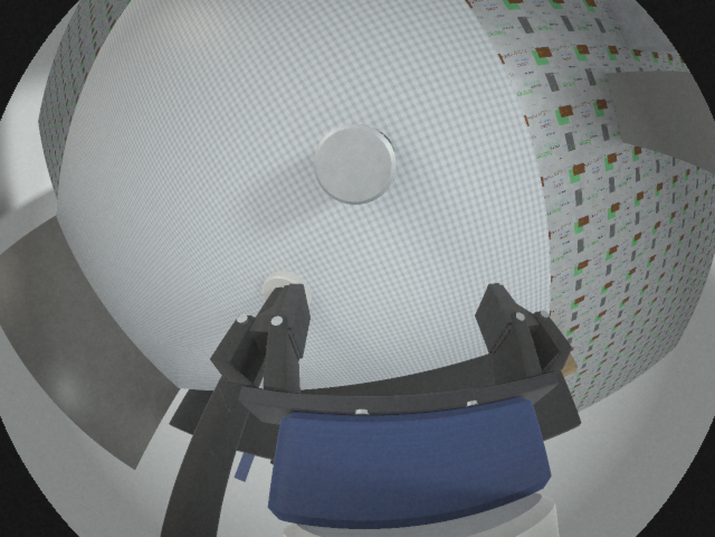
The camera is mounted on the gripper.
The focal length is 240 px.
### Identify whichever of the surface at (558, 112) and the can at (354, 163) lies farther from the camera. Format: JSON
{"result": "surface at (558, 112)"}

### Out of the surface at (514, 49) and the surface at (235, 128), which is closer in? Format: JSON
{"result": "surface at (235, 128)"}

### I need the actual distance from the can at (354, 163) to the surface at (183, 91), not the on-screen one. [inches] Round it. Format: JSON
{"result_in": 14}

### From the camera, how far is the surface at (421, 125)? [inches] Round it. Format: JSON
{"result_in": 10}

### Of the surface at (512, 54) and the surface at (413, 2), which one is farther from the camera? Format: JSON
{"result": "surface at (512, 54)"}

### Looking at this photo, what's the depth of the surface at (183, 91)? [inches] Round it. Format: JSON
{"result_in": 10}

